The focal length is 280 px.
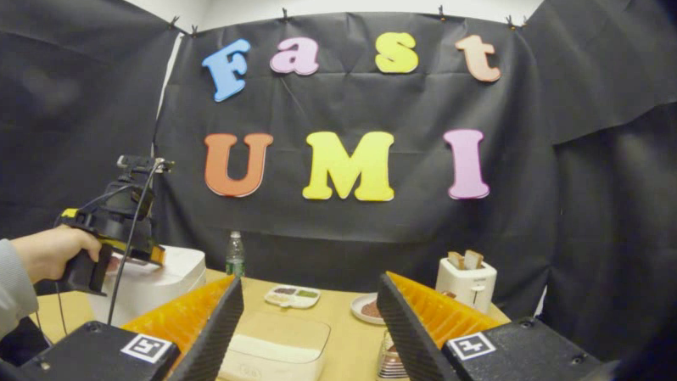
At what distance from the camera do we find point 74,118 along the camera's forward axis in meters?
0.724

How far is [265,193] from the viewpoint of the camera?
107.4cm

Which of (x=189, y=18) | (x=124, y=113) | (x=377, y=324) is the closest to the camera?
(x=377, y=324)

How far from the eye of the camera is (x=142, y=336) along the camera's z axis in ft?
0.223

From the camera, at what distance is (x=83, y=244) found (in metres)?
0.254

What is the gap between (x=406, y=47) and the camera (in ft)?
3.676

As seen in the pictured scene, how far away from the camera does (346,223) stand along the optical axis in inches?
41.48

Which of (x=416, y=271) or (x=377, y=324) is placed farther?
(x=416, y=271)

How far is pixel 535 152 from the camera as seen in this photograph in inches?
37.79

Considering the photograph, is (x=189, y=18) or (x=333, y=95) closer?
(x=333, y=95)

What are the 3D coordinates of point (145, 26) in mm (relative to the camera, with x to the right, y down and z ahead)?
(-1018, -1000, 929)

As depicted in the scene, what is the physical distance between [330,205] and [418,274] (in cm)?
47.2

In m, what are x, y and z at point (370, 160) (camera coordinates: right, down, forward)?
(0.129, -0.133, 1.076)

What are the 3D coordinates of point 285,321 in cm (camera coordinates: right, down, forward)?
(-11.0, 34.0, 54.6)

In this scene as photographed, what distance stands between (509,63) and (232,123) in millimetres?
1405

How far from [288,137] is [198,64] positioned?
0.741 m

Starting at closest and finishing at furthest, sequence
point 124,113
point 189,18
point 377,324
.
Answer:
1. point 377,324
2. point 124,113
3. point 189,18

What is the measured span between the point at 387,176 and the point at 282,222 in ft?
1.519

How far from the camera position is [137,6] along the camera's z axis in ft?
2.735

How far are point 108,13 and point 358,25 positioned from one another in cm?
134.4

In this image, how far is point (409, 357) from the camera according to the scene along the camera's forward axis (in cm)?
10.2

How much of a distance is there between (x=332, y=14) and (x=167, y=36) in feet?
3.146

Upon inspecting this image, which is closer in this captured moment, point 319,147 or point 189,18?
point 319,147
